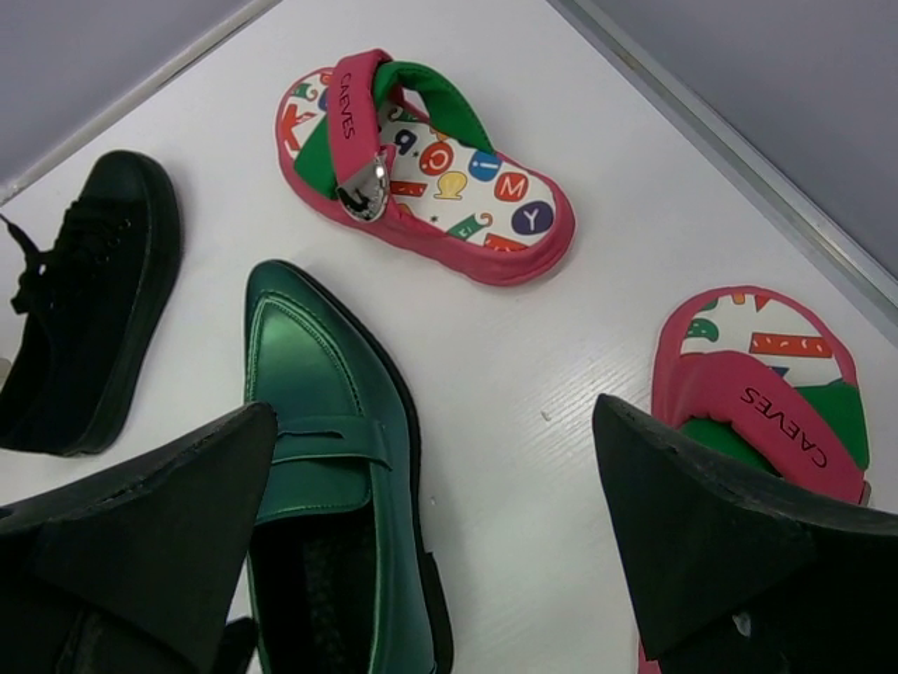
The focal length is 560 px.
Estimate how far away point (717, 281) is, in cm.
35.7
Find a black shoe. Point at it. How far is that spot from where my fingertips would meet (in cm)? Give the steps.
Where the fingertips would meet: at (432, 412), depth ≈ 14.9 cm
Black shoe: at (94, 294), depth ≈ 40.9 cm
Ahead = object depth - fingertip depth = 40.9 - 14.9 = 26.0 cm
Right of the fingertips ≈ -26.1 cm
Down from the fingertips ≈ -5.4 cm
Distance = √(ahead² + right² + down²) = √(26.0² + (-26.1)² + (-5.4)²) = 37.2 cm
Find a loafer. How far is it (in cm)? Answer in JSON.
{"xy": [344, 576], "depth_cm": 32.1}
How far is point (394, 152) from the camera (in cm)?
36.2
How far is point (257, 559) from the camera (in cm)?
29.7
